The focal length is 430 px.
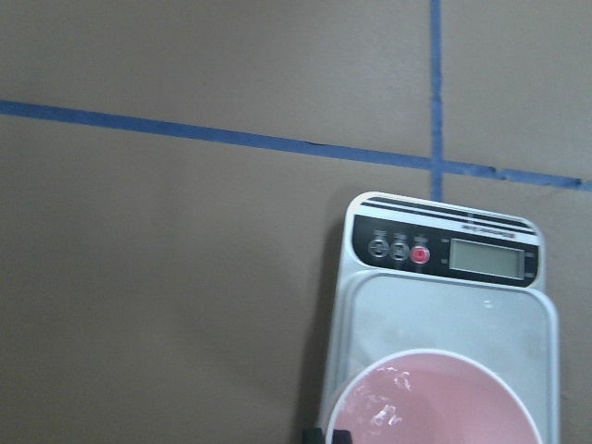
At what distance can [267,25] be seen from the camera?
12.88 inches

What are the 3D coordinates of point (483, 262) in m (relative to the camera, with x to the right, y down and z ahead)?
(0.130, 0.026, 0.298)

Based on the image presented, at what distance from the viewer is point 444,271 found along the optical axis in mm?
291

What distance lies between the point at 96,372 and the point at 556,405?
0.297 m

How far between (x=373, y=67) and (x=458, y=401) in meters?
0.244

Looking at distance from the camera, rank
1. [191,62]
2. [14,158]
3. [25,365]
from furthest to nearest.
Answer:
[191,62] → [14,158] → [25,365]

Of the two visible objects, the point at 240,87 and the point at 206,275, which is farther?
the point at 240,87

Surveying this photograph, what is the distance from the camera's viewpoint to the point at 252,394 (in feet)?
0.894

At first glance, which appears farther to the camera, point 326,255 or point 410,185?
point 410,185

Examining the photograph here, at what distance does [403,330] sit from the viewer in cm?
27.8

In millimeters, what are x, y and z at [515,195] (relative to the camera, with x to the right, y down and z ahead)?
(172, -23, 338)

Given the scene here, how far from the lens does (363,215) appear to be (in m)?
0.290

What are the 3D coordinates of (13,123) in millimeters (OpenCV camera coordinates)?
(-184, -66, 279)

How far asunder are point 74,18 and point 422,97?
0.262 m

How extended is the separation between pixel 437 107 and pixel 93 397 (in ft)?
1.035

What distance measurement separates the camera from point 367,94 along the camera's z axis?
33.1cm

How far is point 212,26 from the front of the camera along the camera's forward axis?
319mm

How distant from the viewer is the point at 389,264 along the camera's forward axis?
285mm

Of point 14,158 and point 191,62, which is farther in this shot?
point 191,62

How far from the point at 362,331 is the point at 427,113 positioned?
179mm

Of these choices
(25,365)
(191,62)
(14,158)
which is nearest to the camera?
(25,365)

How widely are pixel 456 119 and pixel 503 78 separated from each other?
0.205 ft

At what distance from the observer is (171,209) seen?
28.6cm
